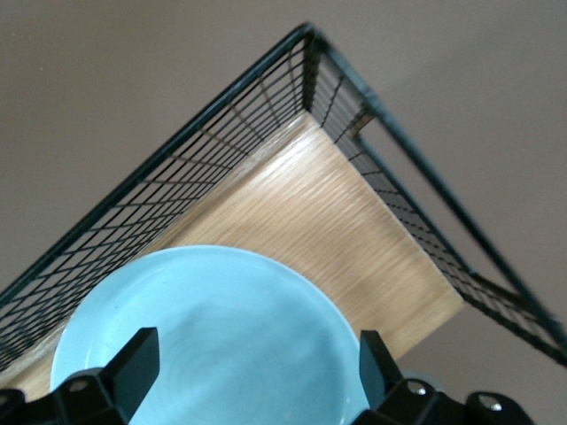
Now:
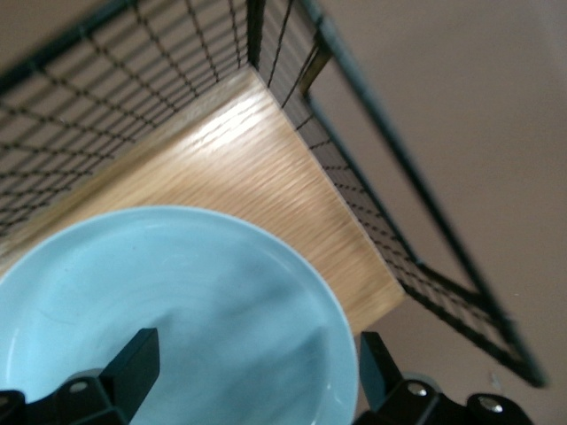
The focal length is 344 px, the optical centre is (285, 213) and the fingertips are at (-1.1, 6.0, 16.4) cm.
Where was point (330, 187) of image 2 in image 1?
[383, 207]
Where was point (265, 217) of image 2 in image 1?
[327, 238]
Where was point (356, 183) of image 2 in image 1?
[406, 205]
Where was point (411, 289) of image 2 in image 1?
[469, 297]
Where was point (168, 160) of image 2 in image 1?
[243, 197]
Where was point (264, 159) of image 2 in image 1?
[323, 189]
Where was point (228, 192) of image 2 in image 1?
[294, 219]
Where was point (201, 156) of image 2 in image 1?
[269, 190]
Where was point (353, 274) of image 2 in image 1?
[412, 285]
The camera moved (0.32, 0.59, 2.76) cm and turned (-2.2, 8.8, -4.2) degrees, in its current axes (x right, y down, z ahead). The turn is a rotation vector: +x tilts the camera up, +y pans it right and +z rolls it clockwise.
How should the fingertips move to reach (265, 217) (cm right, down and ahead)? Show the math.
Same point in image 1: (327, 238)
Lens distortion: small
With the camera's turn undone = (327, 238) rotated by (2.2, -8.8, 4.2) degrees = (273, 226)
Parallax in y = 226 − 217 = 9 px, too small to triangulate
Depth by eye ≈ 18.1 cm
Right of the camera = (x − centre x) × depth ÷ focal length = (265 − 285) × 18.1 ÷ 344 = -1.1 cm
Down from the camera = (y − centre y) × depth ÷ focal length = (217 − 213) × 18.1 ÷ 344 = 0.2 cm
Offset = (right, down, depth) − fingertips = (-1.1, 0.2, 18.1) − (-1.1, 6.0, 16.4) = (0.0, -5.8, 1.7) cm
Is that point where the fingertips would close? no
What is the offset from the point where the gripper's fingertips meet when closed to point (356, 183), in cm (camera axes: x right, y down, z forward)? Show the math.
Same point in image 1: (406, 205)
Lens distortion: small
With the camera's turn undone = (406, 205) rotated by (2.2, -8.8, 4.2) degrees = (350, 199)
Parallax in y = 199 − 183 = 16 px
Pixels from centre = 199 − 213 = -14 px
Depth = (focal length × move down − pixels from centre × move ahead) ÷ parallax = (344 × 0.59 − (-14) × 2.76) ÷ 16 = (202.96 − (-38.64)) ÷ 16 = 241.6 ÷ 16 = 15.1 cm
Right of the camera = (x − centre x) × depth ÷ focal length = (356 − 285) × 15.1 ÷ 344 = 3.1 cm
Down from the camera = (y − centre y) × depth ÷ focal length = (183 − 213) × 15.1 ÷ 344 = -1.3 cm
Offset = (right, down, depth) − fingertips = (3.1, -1.3, 15.1) − (-1.1, 6.0, 16.4) = (4.2, -7.3, -1.3) cm
Is that point where the fingertips would close? no
